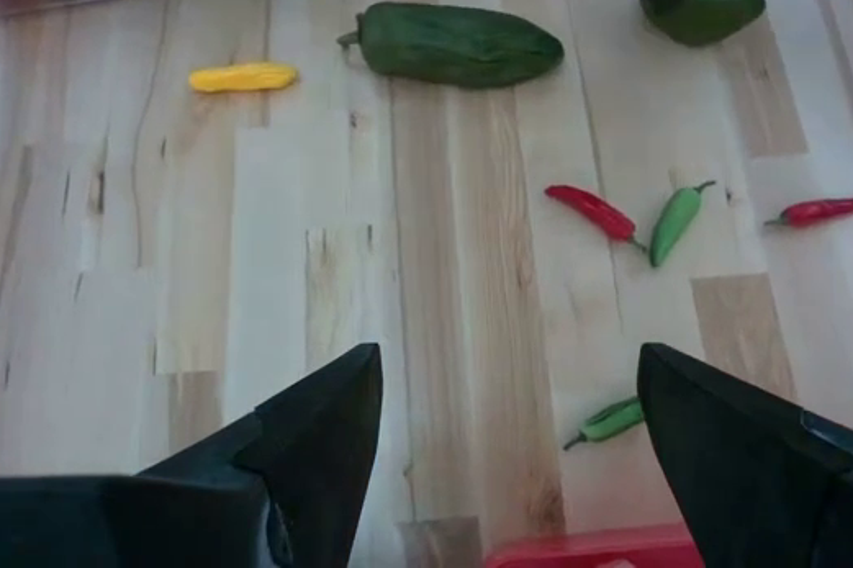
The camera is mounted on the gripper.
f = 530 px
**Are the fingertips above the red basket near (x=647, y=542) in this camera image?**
Yes.

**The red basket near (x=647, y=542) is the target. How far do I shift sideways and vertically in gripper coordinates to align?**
You'd move 70 mm right and 131 mm down.

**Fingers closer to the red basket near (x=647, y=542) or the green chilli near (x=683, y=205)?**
My pick is the red basket.

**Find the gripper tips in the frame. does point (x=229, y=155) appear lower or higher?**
Point (x=229, y=155) is higher in the frame.

